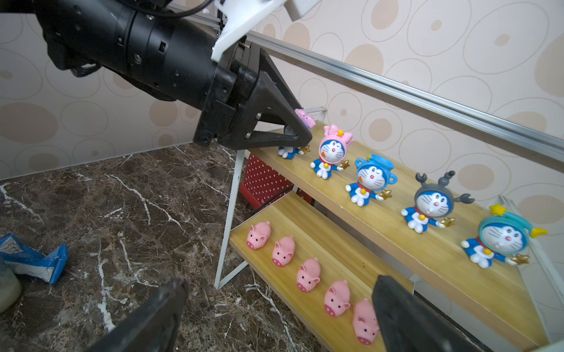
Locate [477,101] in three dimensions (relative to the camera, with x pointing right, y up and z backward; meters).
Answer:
(0.401, 0.139, -0.400)

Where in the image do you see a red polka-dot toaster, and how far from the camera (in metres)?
(262,182), 0.567 metres

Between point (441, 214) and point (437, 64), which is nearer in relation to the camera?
point (441, 214)

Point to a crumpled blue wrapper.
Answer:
(33,261)

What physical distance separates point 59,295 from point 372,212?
0.52m

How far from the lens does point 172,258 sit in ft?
1.44

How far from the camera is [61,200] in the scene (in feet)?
1.55

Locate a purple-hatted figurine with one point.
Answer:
[304, 118]

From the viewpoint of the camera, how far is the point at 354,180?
229 millimetres

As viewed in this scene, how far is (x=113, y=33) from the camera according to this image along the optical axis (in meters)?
0.13

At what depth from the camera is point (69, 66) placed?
0.14 meters

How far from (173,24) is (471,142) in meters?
0.57

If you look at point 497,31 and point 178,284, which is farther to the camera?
point 497,31

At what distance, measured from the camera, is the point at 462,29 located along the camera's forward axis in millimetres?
388

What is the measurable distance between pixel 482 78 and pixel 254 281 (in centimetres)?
61.8

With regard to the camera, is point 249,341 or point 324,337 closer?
point 324,337

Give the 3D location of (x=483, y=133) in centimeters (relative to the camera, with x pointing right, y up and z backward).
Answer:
(42.2, 8.0, -41.0)

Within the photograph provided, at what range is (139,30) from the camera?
130 mm

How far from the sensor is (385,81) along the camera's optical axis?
18.06 inches

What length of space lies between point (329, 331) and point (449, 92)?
49.6cm
